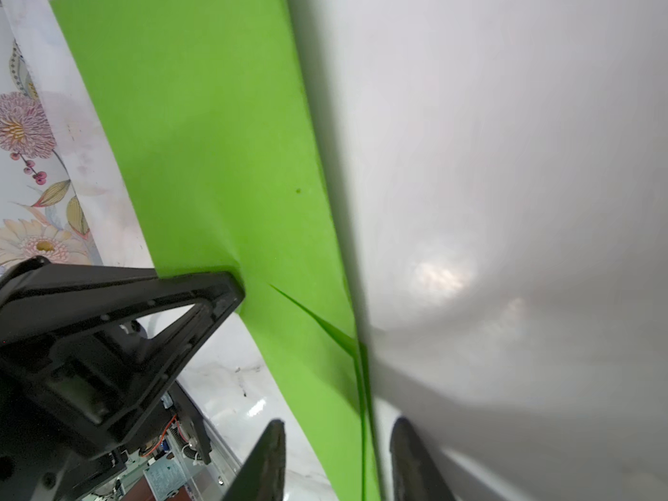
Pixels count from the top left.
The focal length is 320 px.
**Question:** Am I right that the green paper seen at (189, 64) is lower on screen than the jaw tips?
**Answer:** No.

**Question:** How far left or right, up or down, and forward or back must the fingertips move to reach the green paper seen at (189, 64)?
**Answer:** 4.1 cm left, 9.2 cm up and 4.4 cm forward, gripper frame.

